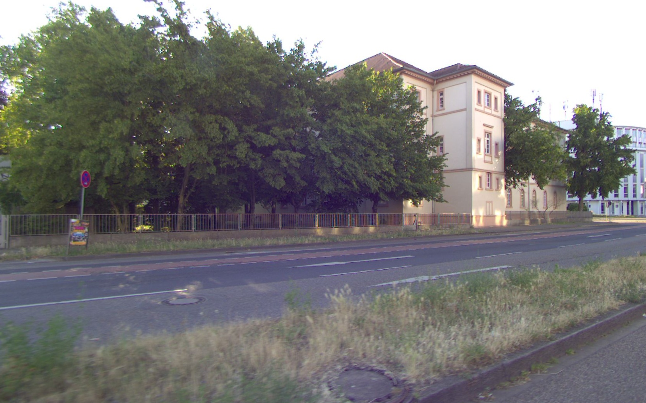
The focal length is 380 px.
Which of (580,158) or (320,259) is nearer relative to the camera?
(320,259)

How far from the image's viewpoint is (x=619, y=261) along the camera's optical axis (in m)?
8.44

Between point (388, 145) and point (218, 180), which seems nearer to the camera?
point (218, 180)

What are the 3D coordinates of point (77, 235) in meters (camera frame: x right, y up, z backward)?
(-8.70, -1.15, -13.35)

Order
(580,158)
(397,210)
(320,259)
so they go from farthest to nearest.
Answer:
1. (580,158)
2. (397,210)
3. (320,259)

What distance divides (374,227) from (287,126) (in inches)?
416

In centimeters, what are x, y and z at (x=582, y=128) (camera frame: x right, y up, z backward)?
(3442, 932, -5111)

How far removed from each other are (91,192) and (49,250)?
4.38 metres

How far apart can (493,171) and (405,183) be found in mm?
14897

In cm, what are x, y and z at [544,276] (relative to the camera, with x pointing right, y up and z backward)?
(386, -125, -671)

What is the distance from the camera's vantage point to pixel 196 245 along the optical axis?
1504 cm

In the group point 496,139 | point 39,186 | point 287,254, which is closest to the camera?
point 287,254

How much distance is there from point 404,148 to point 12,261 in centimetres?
2050

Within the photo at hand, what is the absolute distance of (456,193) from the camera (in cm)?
3280

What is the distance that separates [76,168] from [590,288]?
628 inches

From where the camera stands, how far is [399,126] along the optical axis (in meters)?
23.4

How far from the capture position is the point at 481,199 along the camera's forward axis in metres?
33.2

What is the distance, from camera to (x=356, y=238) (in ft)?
64.3

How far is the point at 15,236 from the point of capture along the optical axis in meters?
15.1

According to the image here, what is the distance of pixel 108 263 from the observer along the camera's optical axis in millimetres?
10652

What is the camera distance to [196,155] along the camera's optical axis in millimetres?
16476

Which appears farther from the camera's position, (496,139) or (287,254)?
(496,139)

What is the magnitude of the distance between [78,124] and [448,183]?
90.7ft
